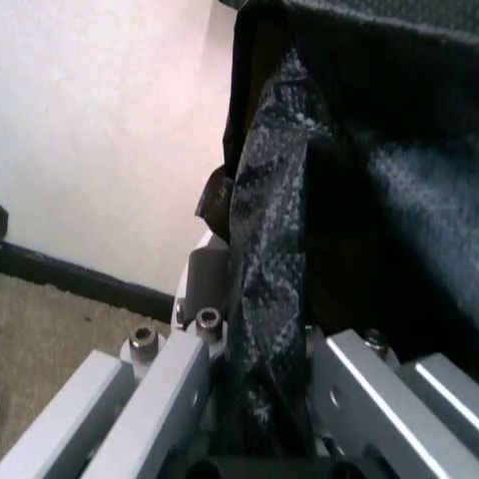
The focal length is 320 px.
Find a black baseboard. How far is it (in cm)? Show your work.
Pixel: (6, 258)
Opposite edges: (65, 289), (72, 264)
Span in pixels = sqrt((72 - 65)^2 + (289 - 264)^2) = 26 px
Real span ≈ 4.0 cm
Depth = focal length * real span / span in pixels = 320 * 4.0 / 26 = 49.2 cm
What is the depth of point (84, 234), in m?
0.487
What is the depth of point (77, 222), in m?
0.475
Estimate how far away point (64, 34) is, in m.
0.341
